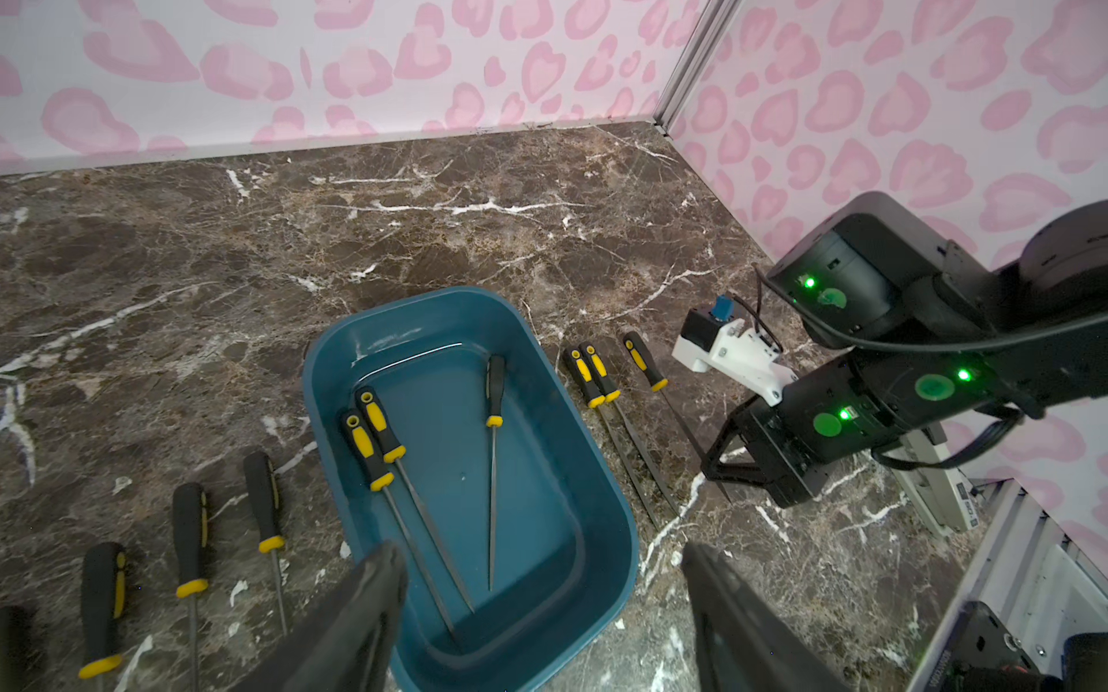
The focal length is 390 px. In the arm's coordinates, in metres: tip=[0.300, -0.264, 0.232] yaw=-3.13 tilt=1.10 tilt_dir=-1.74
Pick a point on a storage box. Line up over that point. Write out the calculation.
Storage box: at (604, 514)
Where the gripper would land: (441, 605)
Gap right in the image ≈ 0.105 m
Gap up in the image ≈ 0.052 m
Image right, in the arm's axes = (cos(yaw), sin(yaw)) = (cos(-3.13), sin(-3.13)) = (-1.000, -0.012)
Image up, in the arm's axes = (-sin(yaw), cos(yaw)) = (0.012, -1.000)
Move = gap right × image right + gap up × image up = 0.105 × (-1.000, -0.012) + 0.052 × (0.012, -1.000) = (-0.104, -0.053) m
Target = tip + move = (0.300, -0.264) + (-0.104, -0.053) = (0.196, -0.317) m
Length of the move = √((-0.104)² + (-0.053)²) = 0.117 m
Lined up already (within 0.02 m)? 0.117 ≥ 0.02, so no
